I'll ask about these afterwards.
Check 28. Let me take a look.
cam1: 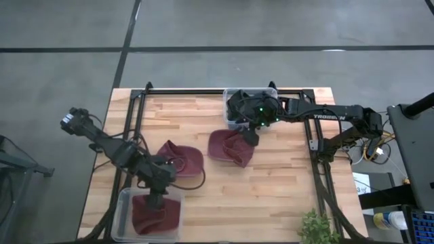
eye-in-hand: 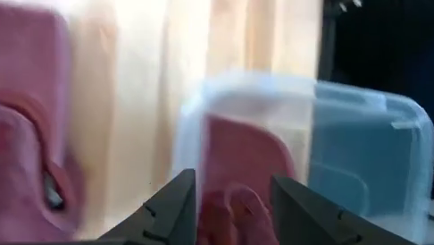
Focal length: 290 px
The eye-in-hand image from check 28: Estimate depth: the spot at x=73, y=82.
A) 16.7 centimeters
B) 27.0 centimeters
B
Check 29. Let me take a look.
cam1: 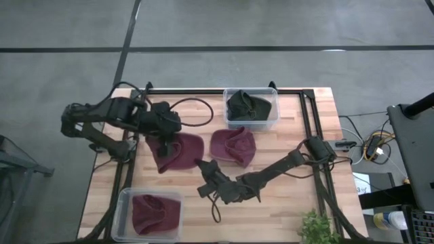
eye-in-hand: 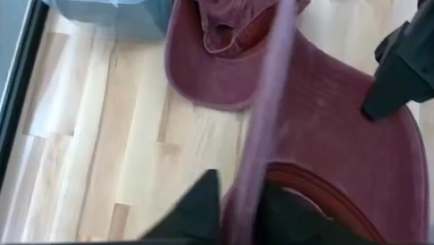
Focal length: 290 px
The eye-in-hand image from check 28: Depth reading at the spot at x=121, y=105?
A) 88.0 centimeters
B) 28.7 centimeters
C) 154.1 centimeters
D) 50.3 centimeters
B
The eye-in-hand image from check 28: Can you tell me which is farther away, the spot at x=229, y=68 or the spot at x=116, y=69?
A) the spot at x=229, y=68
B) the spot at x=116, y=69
A
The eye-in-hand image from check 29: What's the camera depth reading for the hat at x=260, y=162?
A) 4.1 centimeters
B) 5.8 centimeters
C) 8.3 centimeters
C
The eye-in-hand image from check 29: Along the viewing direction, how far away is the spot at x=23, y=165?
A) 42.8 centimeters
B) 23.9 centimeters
A
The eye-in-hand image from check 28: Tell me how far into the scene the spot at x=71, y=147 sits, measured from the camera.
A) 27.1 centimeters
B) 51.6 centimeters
A
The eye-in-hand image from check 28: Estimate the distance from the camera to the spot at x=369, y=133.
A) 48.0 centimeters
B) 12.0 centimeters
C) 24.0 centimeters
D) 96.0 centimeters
C
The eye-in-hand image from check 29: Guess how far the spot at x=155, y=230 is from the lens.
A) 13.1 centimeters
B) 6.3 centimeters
B
